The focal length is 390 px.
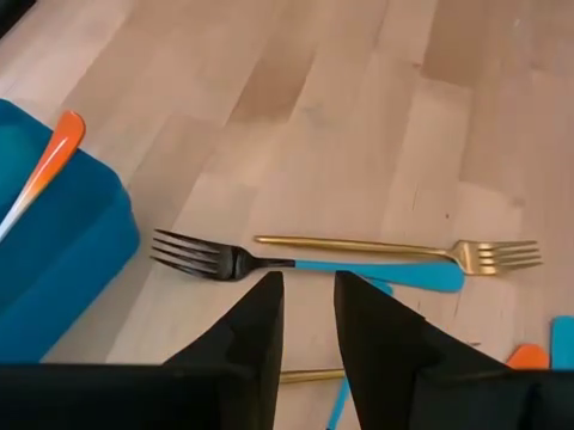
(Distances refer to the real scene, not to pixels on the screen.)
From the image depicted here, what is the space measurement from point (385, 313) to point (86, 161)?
206mm

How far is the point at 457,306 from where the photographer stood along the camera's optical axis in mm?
253

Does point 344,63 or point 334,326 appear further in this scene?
point 344,63

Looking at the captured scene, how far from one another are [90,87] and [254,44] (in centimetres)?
15.1

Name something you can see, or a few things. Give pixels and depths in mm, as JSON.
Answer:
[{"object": "gold fork", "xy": [400, 249], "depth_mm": 267}]

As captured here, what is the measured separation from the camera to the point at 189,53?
350 mm

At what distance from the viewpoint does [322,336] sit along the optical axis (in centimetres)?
24.1

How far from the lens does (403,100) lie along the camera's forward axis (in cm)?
33.2

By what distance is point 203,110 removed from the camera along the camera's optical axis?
12.64 inches

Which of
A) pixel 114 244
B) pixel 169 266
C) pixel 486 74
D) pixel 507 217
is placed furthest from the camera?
pixel 486 74

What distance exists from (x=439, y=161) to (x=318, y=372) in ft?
0.60

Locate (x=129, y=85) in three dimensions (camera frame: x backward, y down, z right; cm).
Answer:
(-33.1, -11.3, -13.7)

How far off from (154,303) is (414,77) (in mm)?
283

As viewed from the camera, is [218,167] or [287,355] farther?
[218,167]

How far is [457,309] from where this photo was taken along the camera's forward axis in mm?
252

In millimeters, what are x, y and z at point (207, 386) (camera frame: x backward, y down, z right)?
(-34, 15, -7)

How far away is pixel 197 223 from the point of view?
0.898 ft

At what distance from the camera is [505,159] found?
308 millimetres
